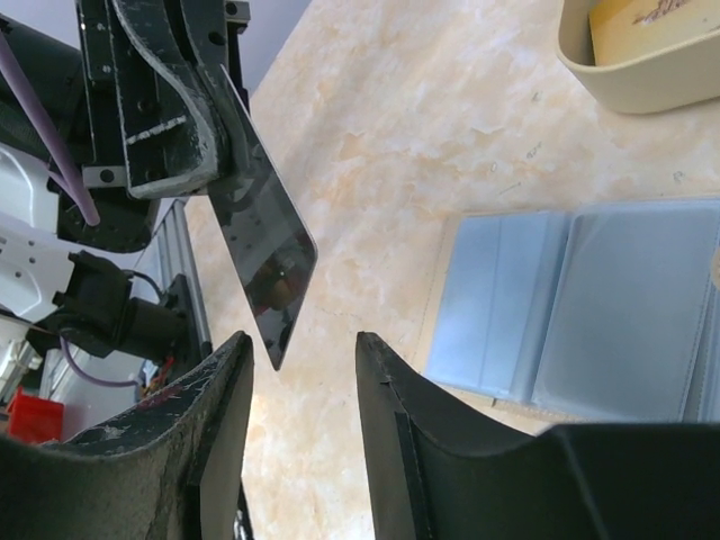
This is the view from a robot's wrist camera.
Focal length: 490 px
The spot at pixel (74, 104) or the spot at pixel (425, 137), farther from camera? Answer in a sentence.
It would be the spot at pixel (425, 137).

How far away does the spot at pixel (295, 419) sit from the point where this was shot? Tell me briefly.
Depth: 13.8 in.

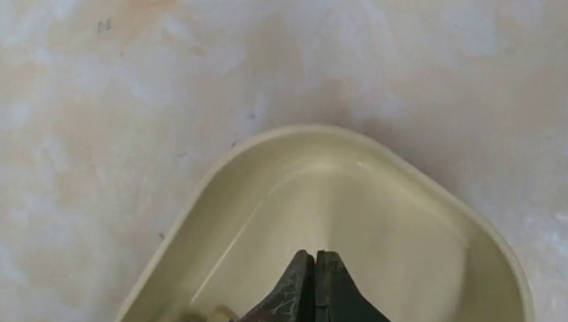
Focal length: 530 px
How far away does the spot at pixel (466, 167) sit from the point where this was shot? Tell me briefly.
Depth: 6.8 in.

